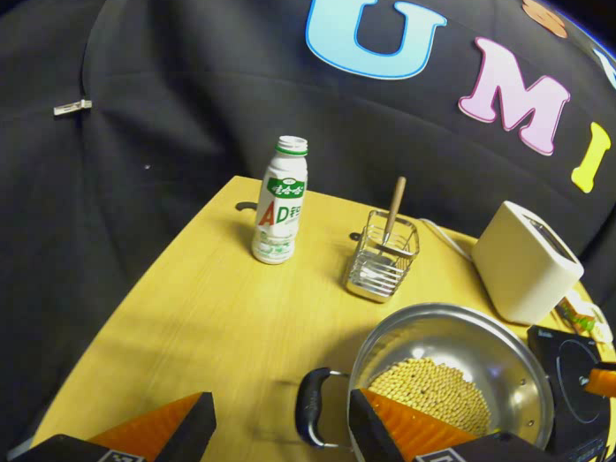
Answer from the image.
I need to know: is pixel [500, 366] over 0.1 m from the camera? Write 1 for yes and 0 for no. 1
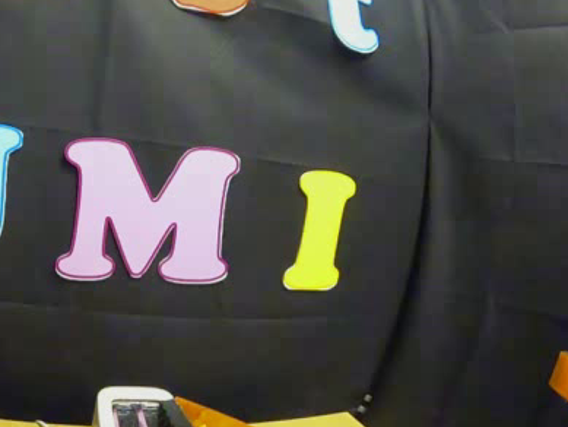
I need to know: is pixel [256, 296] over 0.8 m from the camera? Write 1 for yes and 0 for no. 1
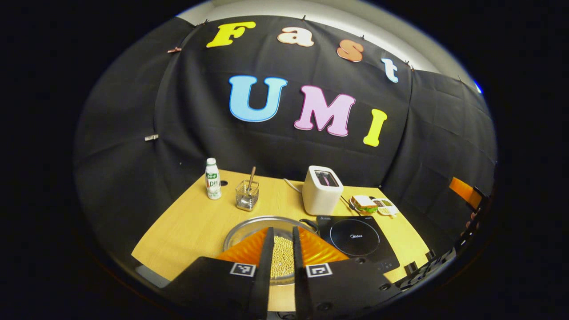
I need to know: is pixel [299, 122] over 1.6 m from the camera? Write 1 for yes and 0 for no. 0
